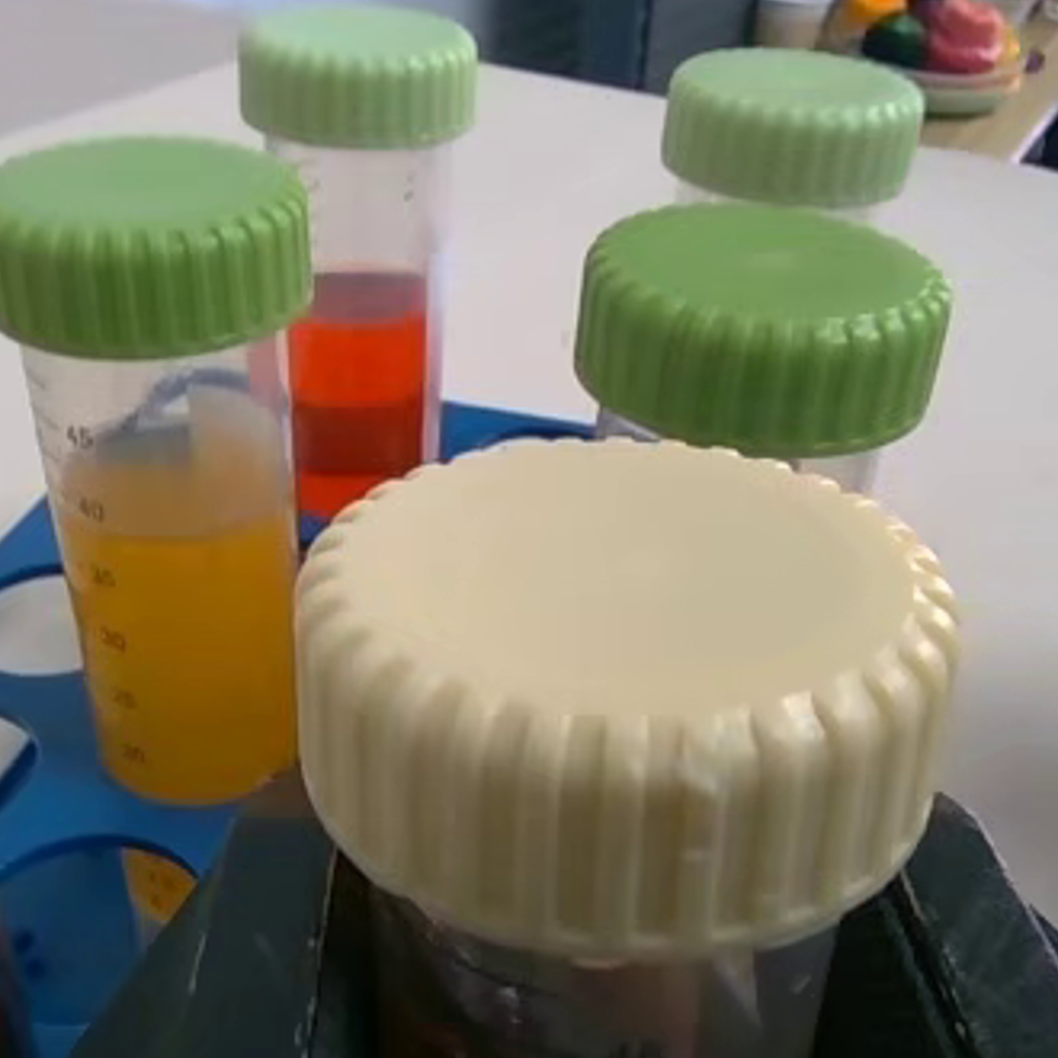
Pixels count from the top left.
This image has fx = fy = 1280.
Edge to edge, the cream cap @ (629, 687) spans 32 millimeters.
Of the green cap @ (117, 248) and the cream cap @ (629, 687), the one with the larger depth is the green cap.
The distance from the cream cap @ (629, 687) to the green cap @ (117, 248) is 81 millimeters.
